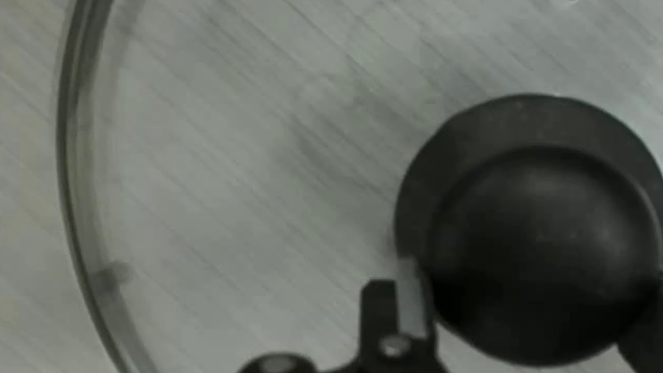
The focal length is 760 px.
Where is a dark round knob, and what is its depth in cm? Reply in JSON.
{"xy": [532, 206], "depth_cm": 15.7}
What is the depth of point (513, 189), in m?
0.157
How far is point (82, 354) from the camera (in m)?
0.252
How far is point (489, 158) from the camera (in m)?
0.159
